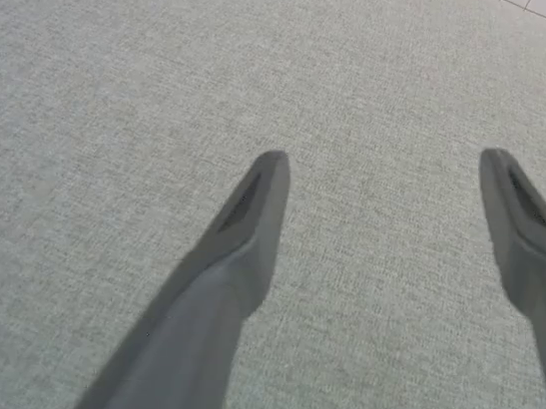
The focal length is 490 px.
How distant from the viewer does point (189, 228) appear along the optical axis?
7.09 inches

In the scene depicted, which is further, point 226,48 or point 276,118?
point 226,48

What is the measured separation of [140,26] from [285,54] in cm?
7.3

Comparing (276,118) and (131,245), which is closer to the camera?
(131,245)

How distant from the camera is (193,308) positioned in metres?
0.076

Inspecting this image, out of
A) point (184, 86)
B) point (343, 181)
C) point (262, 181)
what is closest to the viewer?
point (262, 181)

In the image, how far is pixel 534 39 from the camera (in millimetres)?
323

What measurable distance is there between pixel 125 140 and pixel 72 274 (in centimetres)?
5.7

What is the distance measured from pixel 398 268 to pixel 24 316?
118 millimetres

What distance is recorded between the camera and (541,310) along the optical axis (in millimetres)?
71

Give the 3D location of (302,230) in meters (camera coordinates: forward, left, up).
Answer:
(0.184, -0.012, -0.009)

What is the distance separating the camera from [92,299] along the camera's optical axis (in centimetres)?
16.4

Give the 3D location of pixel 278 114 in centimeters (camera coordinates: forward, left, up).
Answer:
(21.9, -0.3, 4.1)

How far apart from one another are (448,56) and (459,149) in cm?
8.4

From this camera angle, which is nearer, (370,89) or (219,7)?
(370,89)

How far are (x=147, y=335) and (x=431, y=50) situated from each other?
0.256 meters

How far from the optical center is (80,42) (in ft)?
0.769

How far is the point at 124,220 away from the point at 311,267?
0.066 meters

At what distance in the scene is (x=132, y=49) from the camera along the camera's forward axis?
0.773ft

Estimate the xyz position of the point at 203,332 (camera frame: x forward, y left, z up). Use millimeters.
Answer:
(75, 9, -18)

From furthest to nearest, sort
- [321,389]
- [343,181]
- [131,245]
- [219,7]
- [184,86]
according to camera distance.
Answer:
[219,7], [184,86], [343,181], [131,245], [321,389]

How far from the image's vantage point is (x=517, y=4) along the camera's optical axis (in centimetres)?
79.9

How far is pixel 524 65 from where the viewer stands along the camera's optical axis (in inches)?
11.26
